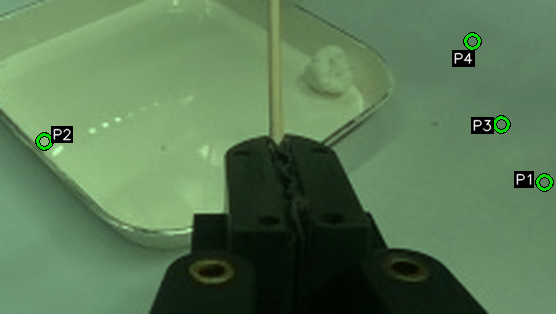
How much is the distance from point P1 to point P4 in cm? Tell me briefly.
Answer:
About 10.2 cm.
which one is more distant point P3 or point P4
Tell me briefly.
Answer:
Point P4, it's more distant.
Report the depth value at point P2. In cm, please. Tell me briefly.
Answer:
Point P2 sits about 21.2 cm away.
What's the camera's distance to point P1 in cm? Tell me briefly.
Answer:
I'd say 24.2 cm.
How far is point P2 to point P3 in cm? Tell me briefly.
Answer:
Straight line: 20.5 cm.
